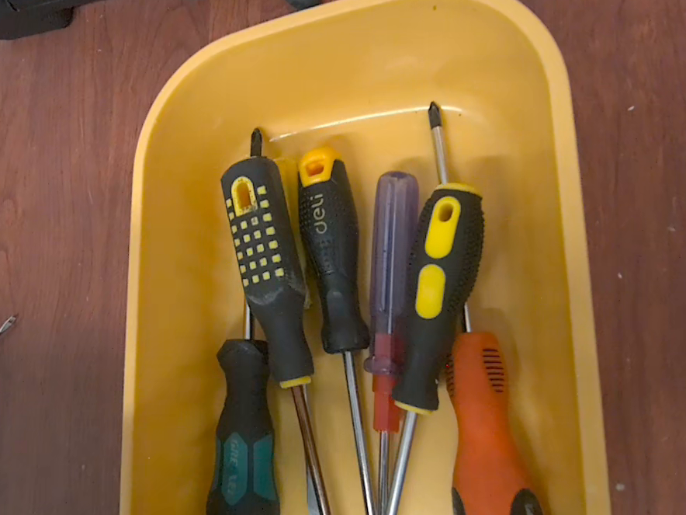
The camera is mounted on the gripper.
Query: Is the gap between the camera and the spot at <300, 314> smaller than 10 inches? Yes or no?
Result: Yes.
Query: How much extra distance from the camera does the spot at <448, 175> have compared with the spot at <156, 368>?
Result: Around 1.3 inches.
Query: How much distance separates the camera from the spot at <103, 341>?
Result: Around 11.1 inches.
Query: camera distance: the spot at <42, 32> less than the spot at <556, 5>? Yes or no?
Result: No.
